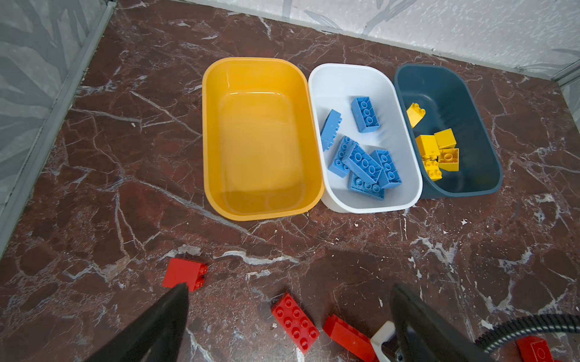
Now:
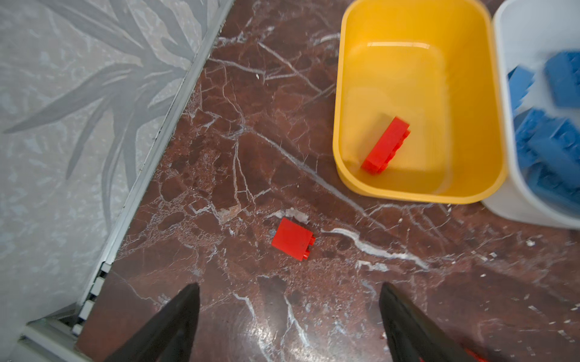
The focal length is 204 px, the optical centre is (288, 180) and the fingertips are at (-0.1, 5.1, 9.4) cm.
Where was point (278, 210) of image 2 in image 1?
[170, 250]
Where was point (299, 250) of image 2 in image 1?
[190, 282]
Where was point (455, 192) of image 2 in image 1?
[304, 203]
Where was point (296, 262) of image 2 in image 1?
[193, 292]
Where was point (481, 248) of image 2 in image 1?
[330, 236]
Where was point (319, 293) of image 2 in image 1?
[217, 312]
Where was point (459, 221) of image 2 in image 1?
[314, 221]
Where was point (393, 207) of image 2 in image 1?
[270, 222]
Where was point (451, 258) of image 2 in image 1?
[312, 250]
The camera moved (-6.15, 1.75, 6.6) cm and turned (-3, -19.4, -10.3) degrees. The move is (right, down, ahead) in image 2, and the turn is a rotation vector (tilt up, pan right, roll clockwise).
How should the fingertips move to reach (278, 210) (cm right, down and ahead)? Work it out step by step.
In image 1: (170, 250)
Lens distortion: small
With the camera's turn undone = (170, 250) rotated by (3, 19.4, 10.3) degrees = (242, 217)
Shift in x = 242 - 278 = -36 px
Pixels from centre = 242 - 288 = -46 px
Depth = (focal length * move right - pixels from centre * move ahead) / shift = (204 * (-6.15) - (-46) * 6.6) / (-36) = (-1254.6 - (-303.6)) / (-36) = -951 / (-36) = 26.4 cm
Right of the camera: about -1.4 cm
Down from the camera: about 3.6 cm
From the fingertips = (right, down, depth) - fingertips = (-1.4, 3.6, 26.4) - (-0.1, 5.1, 9.4) = (-1.3, -1.5, 17.0) cm
Between the fingers? no
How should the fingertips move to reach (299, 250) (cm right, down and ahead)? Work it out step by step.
In image 1: (190, 282)
Lens distortion: small
With the camera's turn undone = (190, 282) rotated by (3, 19.4, 10.3) degrees = (253, 248)
Shift in x = 253 - 299 = -46 px
Pixels from centre = 253 - 288 = -35 px
Depth = (focal length * move right - pixels from centre * move ahead) / shift = (204 * (-6.15) - (-35) * 6.6) / (-46) = (-1254.6 - (-231)) / (-46) = -1023.6 / (-46) = 22.3 cm
Right of the camera: about 1.1 cm
Down from the camera: about 7.2 cm
From the fingertips = (right, down, depth) - fingertips = (1.1, 7.2, 22.3) - (-0.1, 5.1, 9.4) = (1.2, 2.1, 12.9) cm
Between the fingers? no
